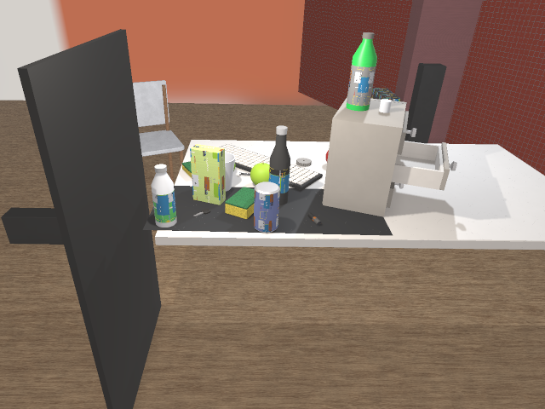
Please tell me the depth of the box at (208, 174) as seen from the camera. Report lengths in inches. Round it.

45 inches

Estimate, in the real 3D scene, the distance from the point at (356, 103) to the bottle at (362, 75). Report lengths in inches. Round it.

3 inches

Need depth of the bottle at (362, 75) from the camera. Report lengths in inches. Round it.

43 inches

Estimate depth: the sponge at (241, 203). Report lengths in inches. Round it.

44 inches

